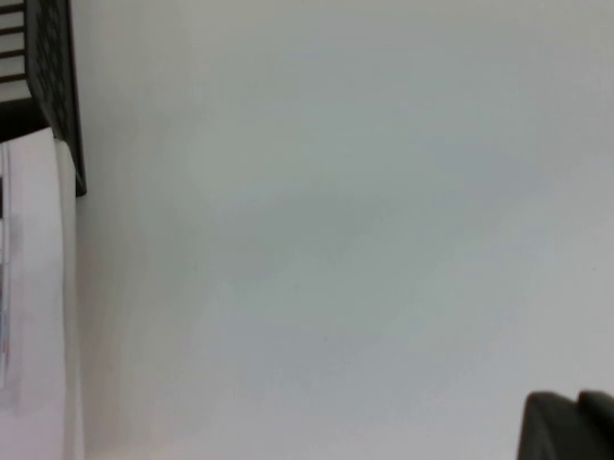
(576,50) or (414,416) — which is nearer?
(414,416)

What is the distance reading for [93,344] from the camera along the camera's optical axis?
403mm

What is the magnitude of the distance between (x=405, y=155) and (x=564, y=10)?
193mm

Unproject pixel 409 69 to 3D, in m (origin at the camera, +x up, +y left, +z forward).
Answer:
(0.119, -0.076, 0.516)

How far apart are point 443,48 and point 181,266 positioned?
26.1 cm

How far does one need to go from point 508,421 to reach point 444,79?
252mm

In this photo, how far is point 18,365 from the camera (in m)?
0.318

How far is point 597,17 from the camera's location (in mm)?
548

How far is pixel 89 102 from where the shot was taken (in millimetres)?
490

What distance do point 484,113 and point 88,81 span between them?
0.284m

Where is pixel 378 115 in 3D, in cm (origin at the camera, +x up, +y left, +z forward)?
(8.1, -5.1, 49.4)

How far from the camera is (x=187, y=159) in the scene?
0.470 meters

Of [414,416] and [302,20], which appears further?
[302,20]

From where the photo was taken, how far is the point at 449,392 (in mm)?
397

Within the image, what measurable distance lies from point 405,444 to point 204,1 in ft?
1.196

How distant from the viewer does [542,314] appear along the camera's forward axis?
0.423 meters

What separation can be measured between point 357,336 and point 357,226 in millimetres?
76

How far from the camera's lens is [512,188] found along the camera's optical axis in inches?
18.42

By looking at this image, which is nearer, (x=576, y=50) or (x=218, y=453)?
(x=218, y=453)

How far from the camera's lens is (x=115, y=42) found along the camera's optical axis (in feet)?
1.704

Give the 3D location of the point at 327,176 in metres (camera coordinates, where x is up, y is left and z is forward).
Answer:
(0.036, -0.014, 0.467)
